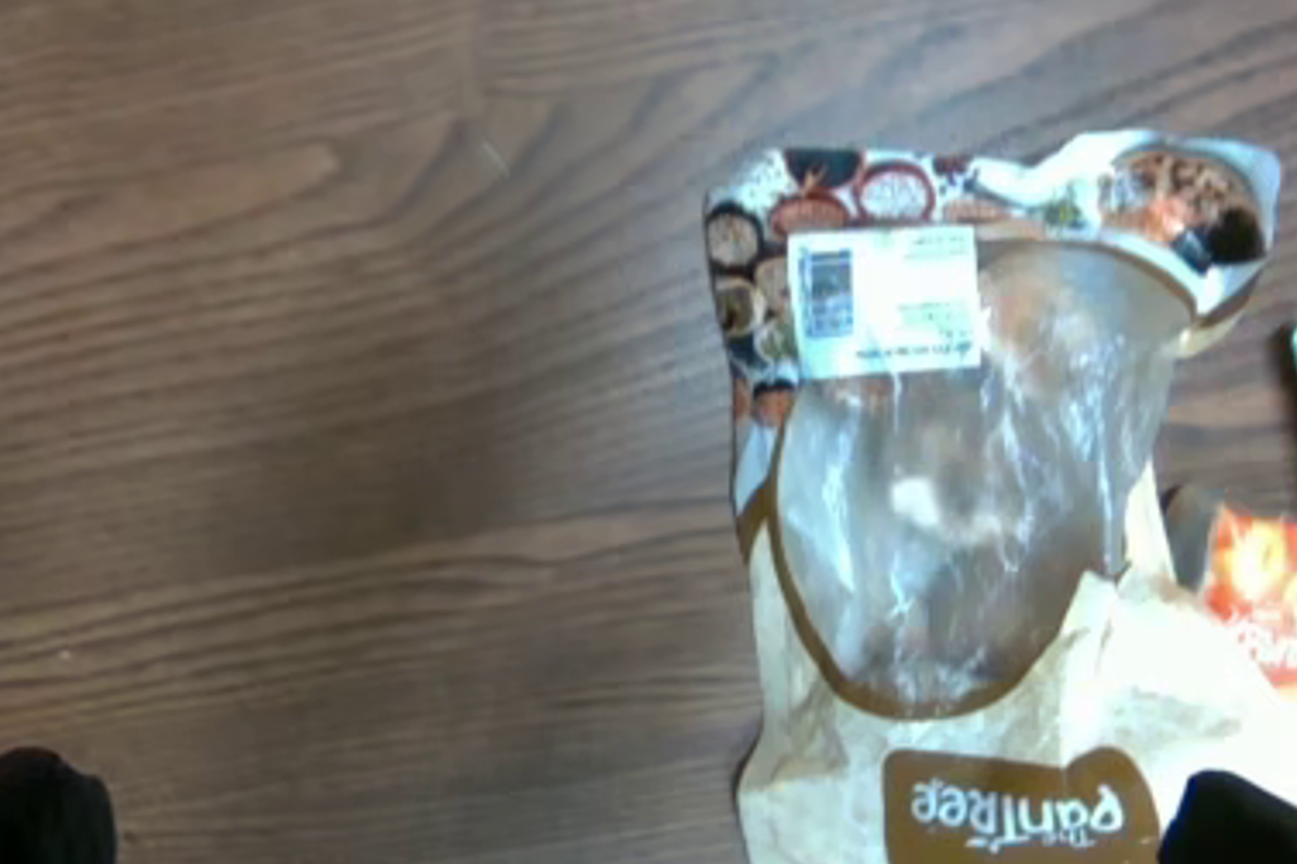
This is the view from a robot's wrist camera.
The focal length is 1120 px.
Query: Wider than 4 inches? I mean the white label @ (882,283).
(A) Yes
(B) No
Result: B
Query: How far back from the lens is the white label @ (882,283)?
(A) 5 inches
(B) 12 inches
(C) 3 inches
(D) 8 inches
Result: B
